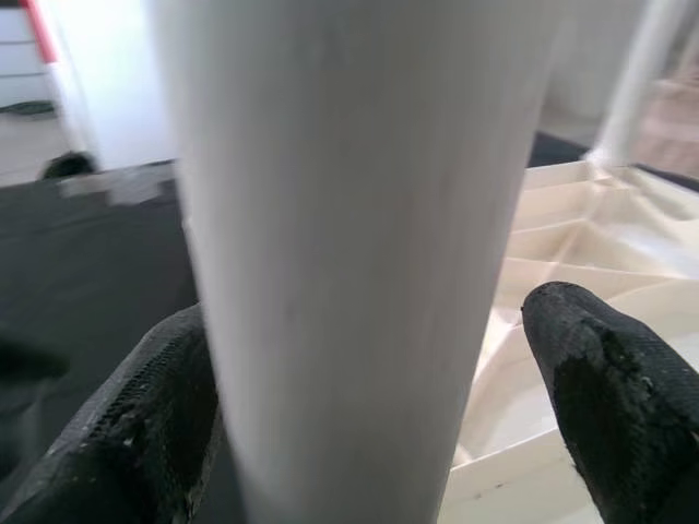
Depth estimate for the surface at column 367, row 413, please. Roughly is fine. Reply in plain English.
6 centimetres from the camera.

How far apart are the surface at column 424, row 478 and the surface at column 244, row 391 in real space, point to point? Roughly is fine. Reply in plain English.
Around 4 centimetres, point to point.

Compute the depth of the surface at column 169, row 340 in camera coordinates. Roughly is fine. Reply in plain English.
The camera is 7 centimetres from the surface at column 169, row 340.

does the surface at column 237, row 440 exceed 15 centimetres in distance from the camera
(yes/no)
no

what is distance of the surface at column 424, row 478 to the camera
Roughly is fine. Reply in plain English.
8 centimetres, roughly.

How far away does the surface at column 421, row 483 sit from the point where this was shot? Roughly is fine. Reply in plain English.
Its depth is about 8 centimetres.

